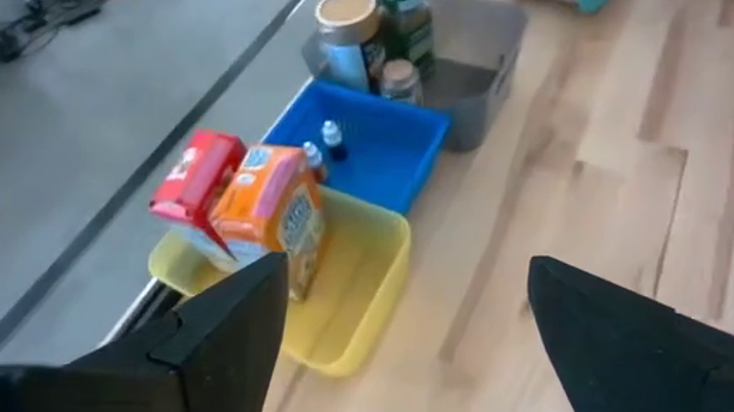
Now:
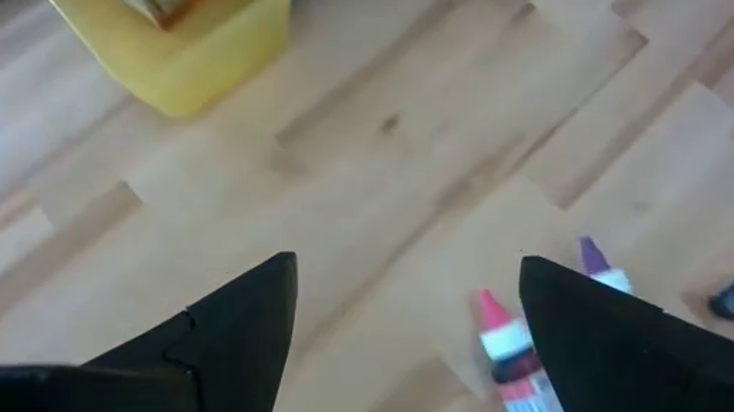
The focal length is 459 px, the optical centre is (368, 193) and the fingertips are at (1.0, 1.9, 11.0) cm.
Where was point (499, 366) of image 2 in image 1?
out of view
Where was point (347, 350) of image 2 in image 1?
out of view
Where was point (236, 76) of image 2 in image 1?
[383, 320]
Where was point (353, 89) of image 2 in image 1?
[480, 290]
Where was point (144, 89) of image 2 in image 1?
[333, 366]
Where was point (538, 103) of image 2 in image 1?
[636, 236]
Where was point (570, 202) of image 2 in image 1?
[720, 310]
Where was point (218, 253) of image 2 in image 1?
out of view
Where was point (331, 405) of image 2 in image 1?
out of view
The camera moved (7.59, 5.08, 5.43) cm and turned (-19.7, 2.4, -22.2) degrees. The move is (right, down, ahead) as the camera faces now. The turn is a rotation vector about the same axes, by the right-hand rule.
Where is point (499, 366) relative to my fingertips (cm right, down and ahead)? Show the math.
Match in image 1: out of view, so can't triangulate
Estimated depth: about 26.0 cm
Right of the camera = (x - centre x) * depth / focal length = (499 - 368) * 26.0 / 459 = 7.4 cm
Down from the camera = (y - centre y) * depth / focal length = (366 - 193) * 26.0 / 459 = 9.8 cm
Offset = (right, down, depth) - fingertips = (7.4, 9.8, 26.0) - (1.0, 1.9, 11.0) = (6.4, 7.9, 15.0) cm
Between the fingers? no
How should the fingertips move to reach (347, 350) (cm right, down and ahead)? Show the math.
Match in image 1: out of view, so can't triangulate
Estimated depth: about 28.4 cm
Right of the camera = (x - centre x) * depth / focal length = (347 - 368) * 28.4 / 459 = -1.3 cm
Down from the camera = (y - centre y) * depth / focal length = (350 - 193) * 28.4 / 459 = 9.7 cm
Offset = (right, down, depth) - fingertips = (-1.3, 9.7, 28.4) - (1.0, 1.9, 11.0) = (-2.3, 7.8, 17.4) cm
Between the fingers? no
